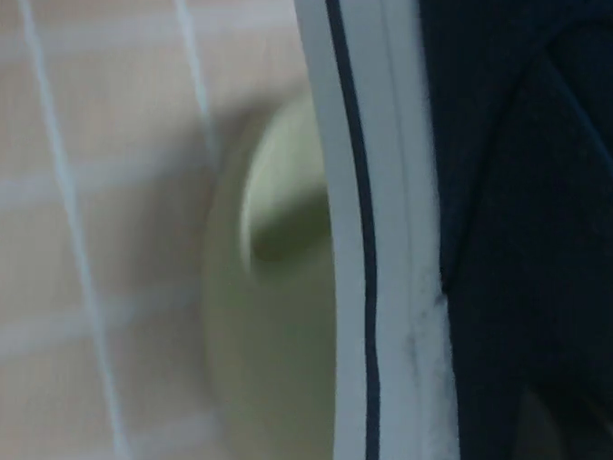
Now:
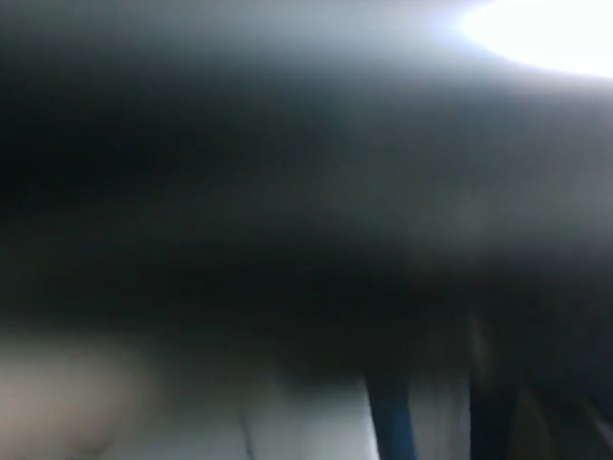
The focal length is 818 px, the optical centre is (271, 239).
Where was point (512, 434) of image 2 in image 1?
on the gripper
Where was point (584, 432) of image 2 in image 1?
on the gripper
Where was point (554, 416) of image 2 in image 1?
on the gripper
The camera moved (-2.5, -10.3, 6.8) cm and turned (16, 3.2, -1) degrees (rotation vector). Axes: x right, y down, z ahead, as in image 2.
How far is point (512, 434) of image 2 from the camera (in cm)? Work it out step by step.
Same point in image 1: it moves with the camera, so can't triangulate
Depth: about 11.3 cm
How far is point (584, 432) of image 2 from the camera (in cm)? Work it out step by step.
Same point in image 1: it moves with the camera, so can't triangulate
Depth: about 9.9 cm
